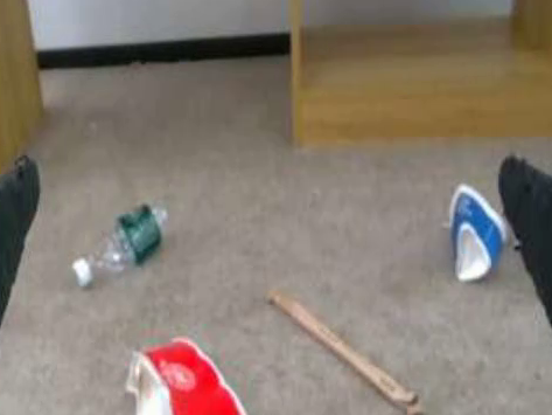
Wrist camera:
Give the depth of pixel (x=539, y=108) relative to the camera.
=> 46.4 in
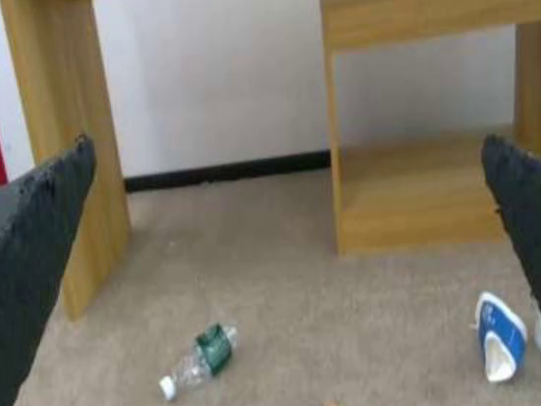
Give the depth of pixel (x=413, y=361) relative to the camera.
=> 35.8 in
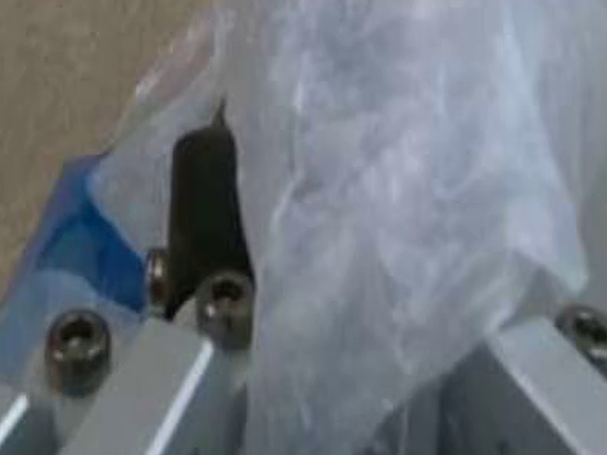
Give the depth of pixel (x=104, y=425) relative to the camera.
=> 2.9 in
